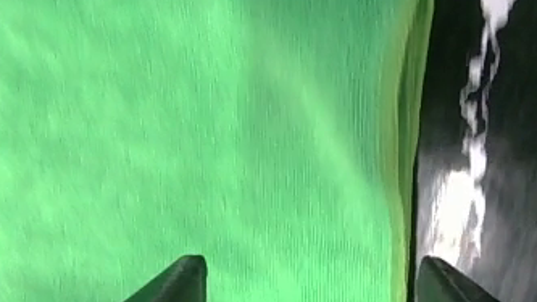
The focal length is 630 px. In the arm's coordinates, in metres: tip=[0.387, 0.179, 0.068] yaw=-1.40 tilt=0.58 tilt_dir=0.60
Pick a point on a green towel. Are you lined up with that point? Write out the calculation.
Green towel: pixel (41, 113)
Going straight down, the gripper lands at: (348, 208)
Gap right in the picture ≈ -0.103 m
Gap up in the picture ≈ 0.023 m
Picture right, in the arm's axes = (cos(yaw), sin(yaw)) = (cos(-1.40), sin(-1.40)) = (0.170, -0.985)
Picture up, in the arm's axes = (-sin(yaw), cos(yaw)) = (0.985, 0.170)
Move = gap right · picture right + gap up · picture up = -0.103 · (0.170, -0.985) + 0.023 · (0.985, 0.170) = (0.005, 0.105) m
Goal = tip + move = (0.387, 0.179) + (0.005, 0.105) = (0.392, 0.284) m
Length of the move = √(0.005² + 0.105²) = 0.105 m
Lined up (within 0.02 m)? 0.105 ≥ 0.02, so no
